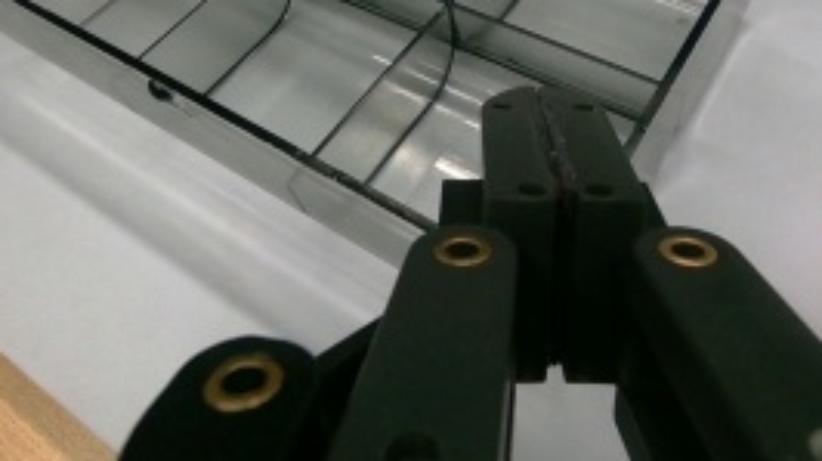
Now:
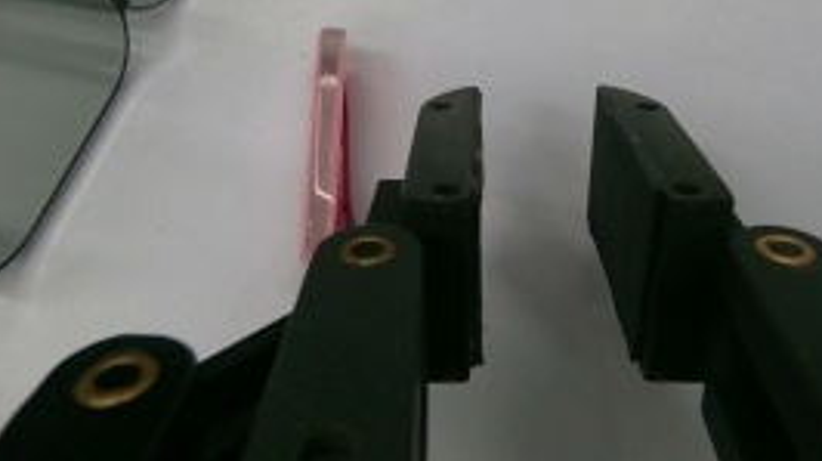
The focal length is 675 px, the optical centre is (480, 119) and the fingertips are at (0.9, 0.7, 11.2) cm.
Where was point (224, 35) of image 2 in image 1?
[734, 170]
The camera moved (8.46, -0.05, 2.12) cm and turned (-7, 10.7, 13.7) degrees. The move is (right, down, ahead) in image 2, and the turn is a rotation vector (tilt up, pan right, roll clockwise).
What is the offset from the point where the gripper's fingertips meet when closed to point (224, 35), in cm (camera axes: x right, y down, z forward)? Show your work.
In image 1: (734, 170)
Lens distortion: small
With the camera's turn undone = (734, 170) rotated by (7, -10.7, -13.7) degrees = (595, 43)
Parallax in x = 595 - 224 = 371 px
Pixels from centre = 595 - 480 = 115 px
Depth = (focal length * move right - pixels from centre * move ahead) / parallax = (675 * 8.46 - 115 * 2.12) / 371 = (5710.5 - 243.8) / 371 = 5466.7 / 371 = 14.7 cm
Right of the camera = (x - centre x) * depth / focal length = (224 - 480) * 14.7 / 675 = -5.6 cm
Down from the camera = (y - centre y) * depth / focal length = (35 - 119) * 14.7 / 675 = -1.8 cm
Offset = (right, down, depth) - fingertips = (-5.6, -1.8, 14.7) - (0.9, 0.7, 11.2) = (-6.5, -2.5, 3.5) cm
Between the fingers? no
